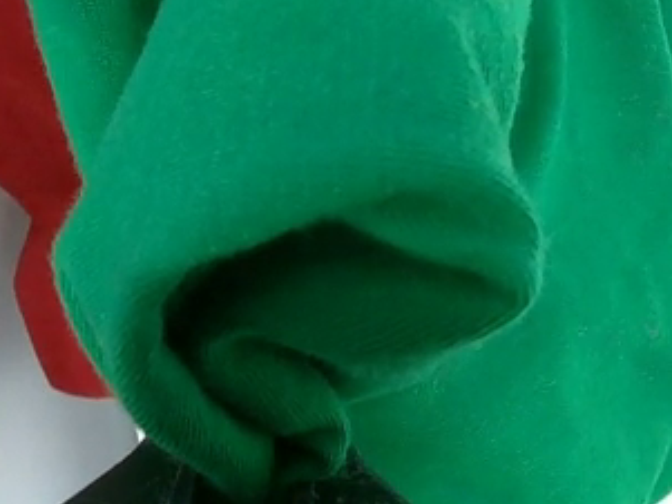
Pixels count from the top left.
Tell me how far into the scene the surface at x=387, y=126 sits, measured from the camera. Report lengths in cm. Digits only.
8.7
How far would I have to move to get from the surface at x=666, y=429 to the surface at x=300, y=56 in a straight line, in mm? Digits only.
141
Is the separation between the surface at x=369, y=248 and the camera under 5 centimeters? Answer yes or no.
no
